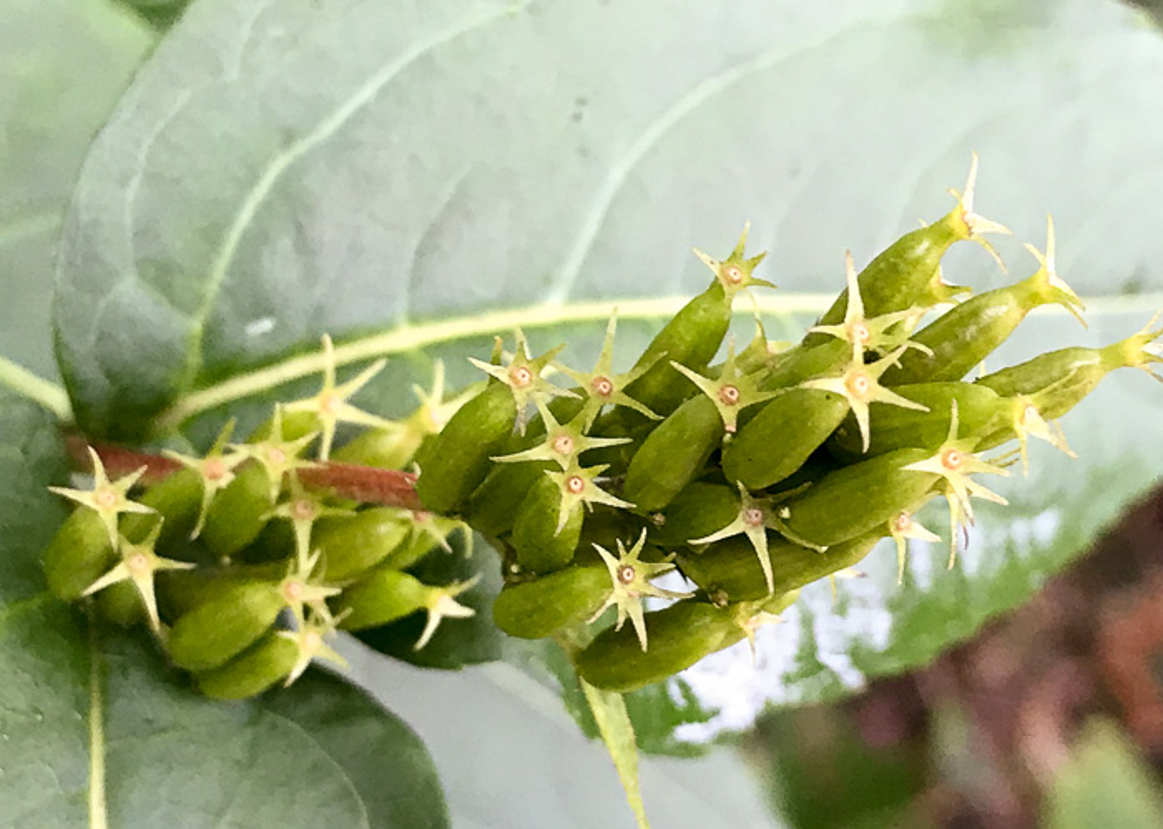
<question>The point at 289,230 is how far from the elongated seed capsule @ 672,642? Use a full sentence.</question>
<answer>The elongated seed capsule @ 672,642 and the point at 289,230 sit about 4.6 centimetres from each other.</answer>
<question>Please verify whether the lens is less than 7 centimetres from the elongated seed capsule @ 672,642.</question>
<answer>no</answer>
<question>How much greater is the camera distance to the point at 289,230 than to the cluster of green buds @ 602,475? Use a full sentence.</question>
<answer>Subtracting the depth of the cluster of green buds @ 602,475 from that of the point at 289,230 gives 2.1 centimetres.</answer>
<question>What is the distance between the camera and the reddish brown stem @ 309,479? Use a full sentence.</question>
<answer>In this image, the depth of the reddish brown stem @ 309,479 is roughly 11.2 centimetres.</answer>
<question>So how far is the star-shaped calyx @ 959,477 from the cluster of green buds @ 602,475? Use a full sentence.</question>
<answer>Measured point to point, the star-shaped calyx @ 959,477 and the cluster of green buds @ 602,475 are 2.5 centimetres apart.</answer>
<question>Along the viewing direction, how far away is the star-shaped calyx @ 959,477? Use a full sentence.</question>
<answer>Relative to the camera, the star-shaped calyx @ 959,477 sits at a depth of 9.3 centimetres.</answer>
<question>Taking 19 centimetres as the threshold, is the point at 235,100 beyond it from the camera?</question>
<answer>no</answer>
<question>What depth does the camera see the point at 1057,92 at? Use a full sentence.</question>
<answer>The point at 1057,92 lies at roughly 15.9 centimetres from the camera.</answer>
